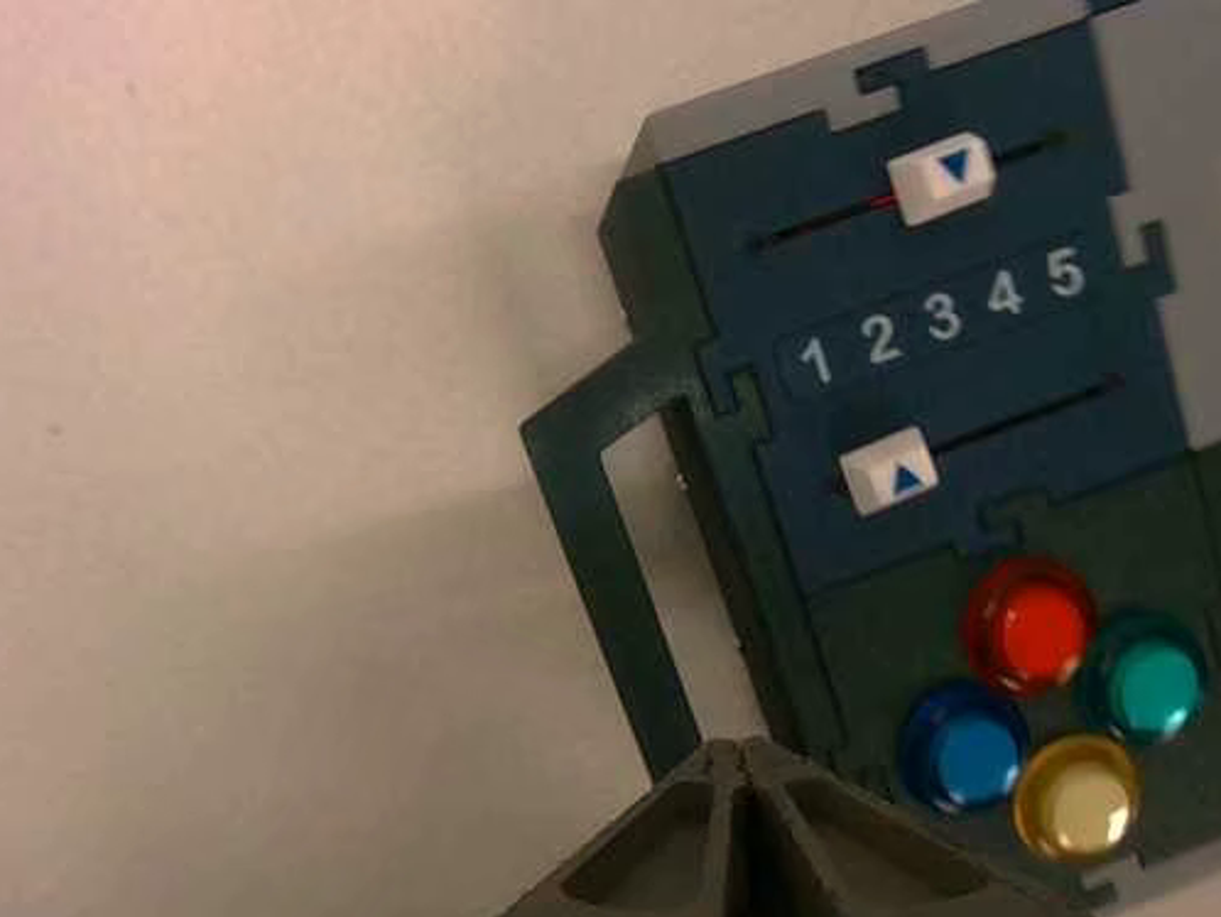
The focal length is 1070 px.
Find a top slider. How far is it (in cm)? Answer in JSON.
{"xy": [937, 172], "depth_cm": 21.4}
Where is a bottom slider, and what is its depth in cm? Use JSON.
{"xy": [886, 469], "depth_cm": 22.6}
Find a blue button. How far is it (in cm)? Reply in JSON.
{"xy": [964, 749], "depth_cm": 24.8}
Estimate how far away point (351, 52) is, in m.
0.290
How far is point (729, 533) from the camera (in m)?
0.245
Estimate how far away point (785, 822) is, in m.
0.110
